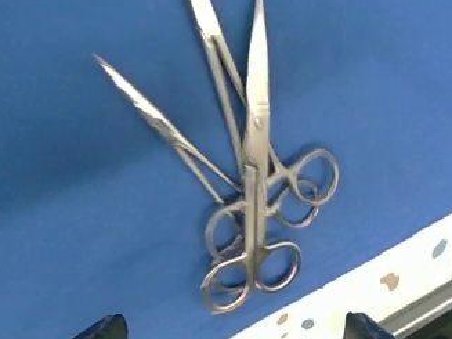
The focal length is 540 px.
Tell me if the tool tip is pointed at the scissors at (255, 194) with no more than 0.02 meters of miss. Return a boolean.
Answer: False
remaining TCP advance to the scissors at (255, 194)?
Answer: 8.8 centimeters.
